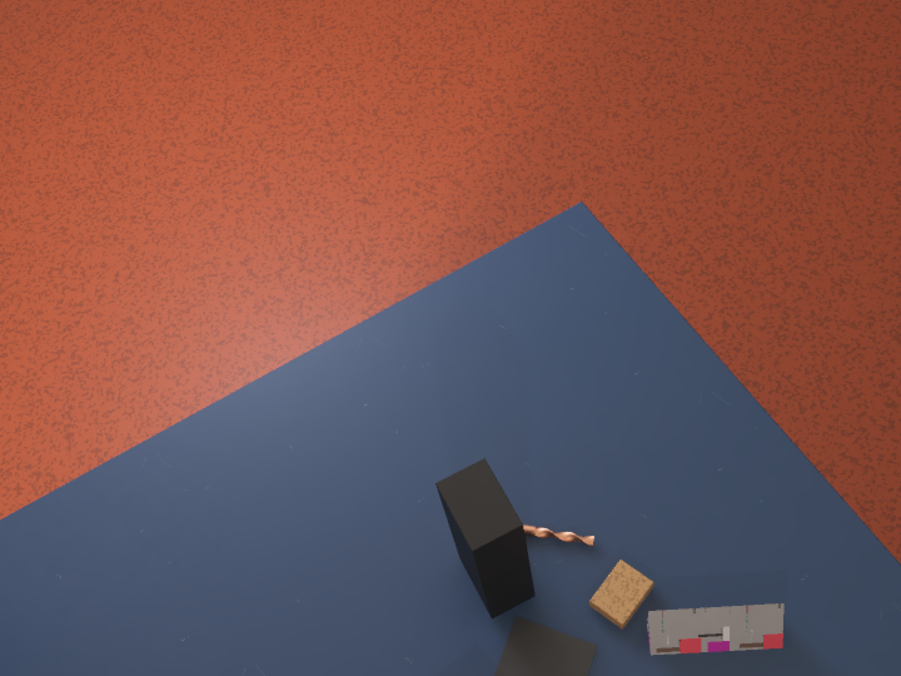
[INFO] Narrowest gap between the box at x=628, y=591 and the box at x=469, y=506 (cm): 5.5
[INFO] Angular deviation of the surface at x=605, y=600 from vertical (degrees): 89
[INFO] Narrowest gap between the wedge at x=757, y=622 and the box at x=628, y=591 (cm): 1.6
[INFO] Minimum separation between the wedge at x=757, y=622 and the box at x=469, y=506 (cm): 11.3
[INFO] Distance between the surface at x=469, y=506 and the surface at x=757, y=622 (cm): 31.0
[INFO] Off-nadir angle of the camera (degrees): 33
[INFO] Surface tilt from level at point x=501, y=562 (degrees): 90
